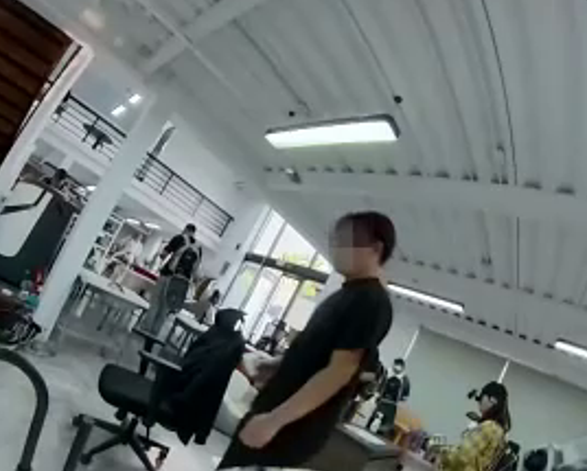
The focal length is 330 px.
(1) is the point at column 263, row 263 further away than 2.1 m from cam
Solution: Yes.
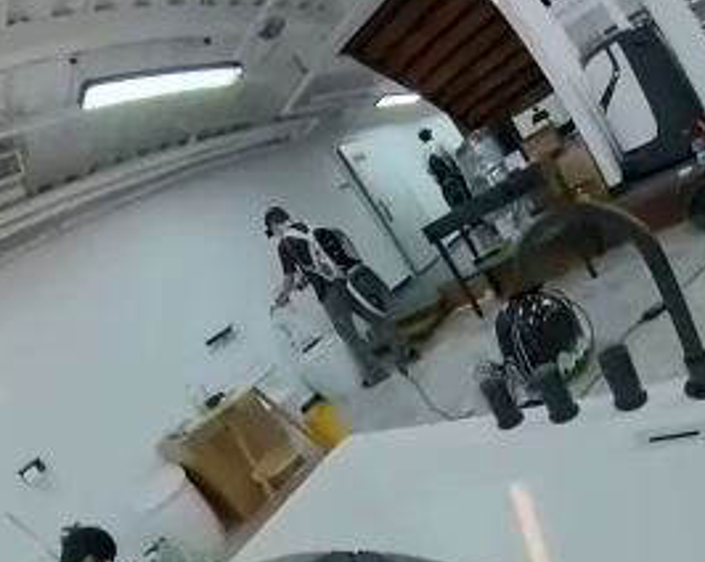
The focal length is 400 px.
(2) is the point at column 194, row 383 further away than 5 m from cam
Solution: No.
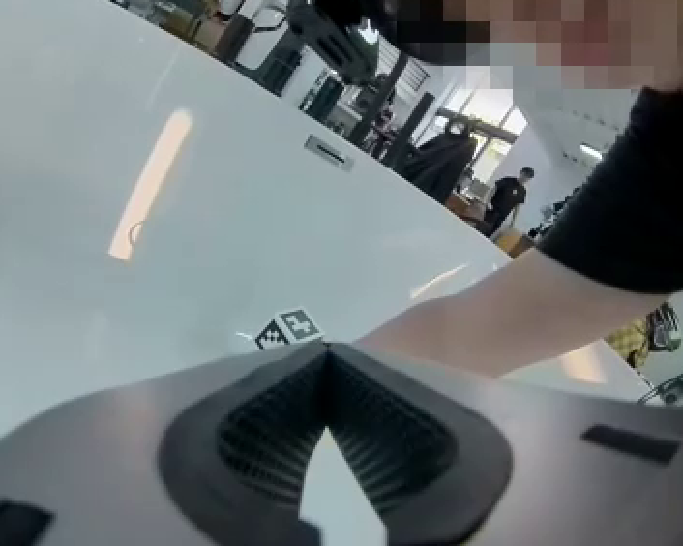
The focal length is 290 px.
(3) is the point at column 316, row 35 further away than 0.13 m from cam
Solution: Yes.
